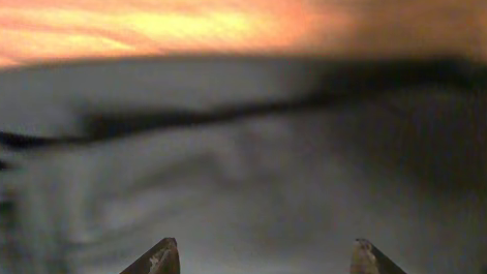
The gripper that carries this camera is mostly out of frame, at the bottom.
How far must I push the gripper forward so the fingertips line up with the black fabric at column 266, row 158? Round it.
4 inches
